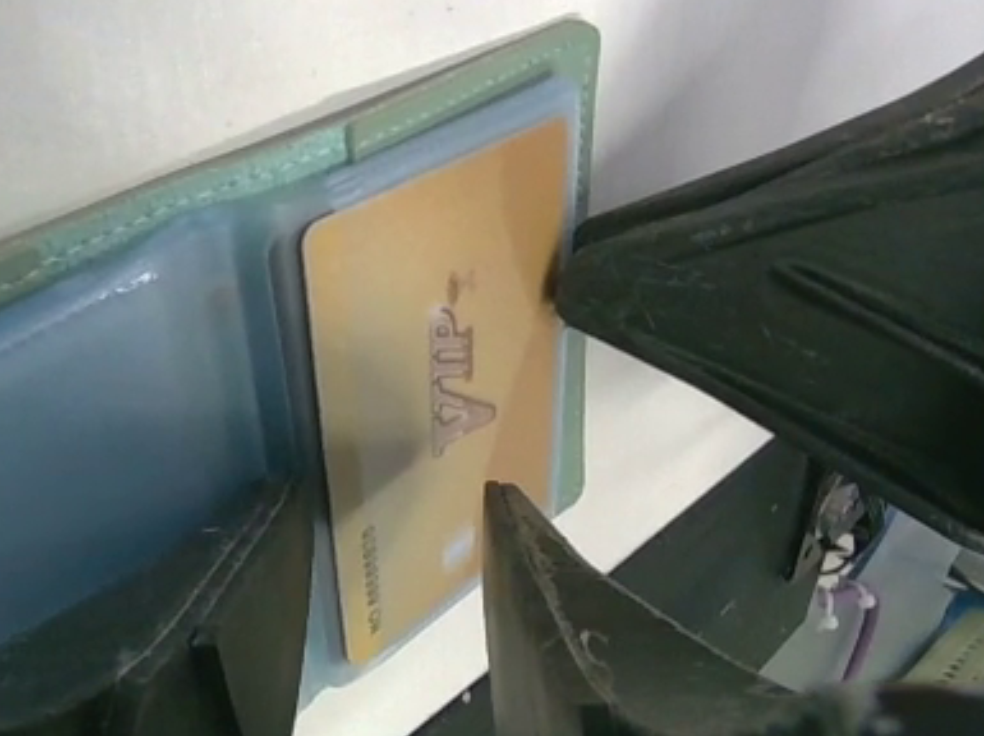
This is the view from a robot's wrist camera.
Forward gap along the gripper's axis between gripper tips and the partly hidden credit card, in centimeters? Number only. -> 2.6
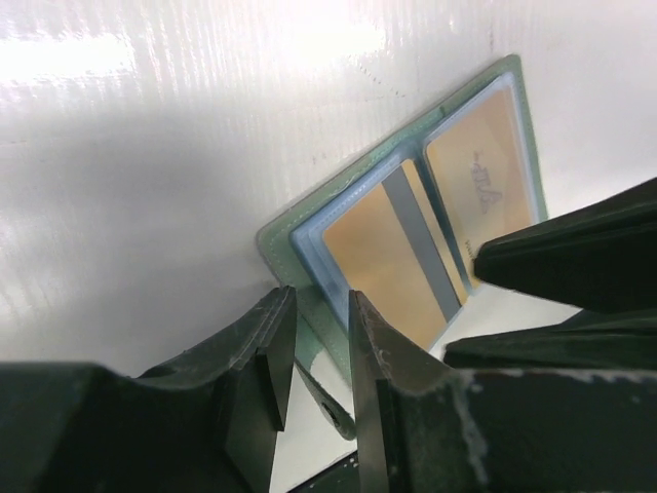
Forward gap along the gripper's axis between gripper tips and the gold credit card @ (386, 243), in centimeters? Number only. -> 3.0
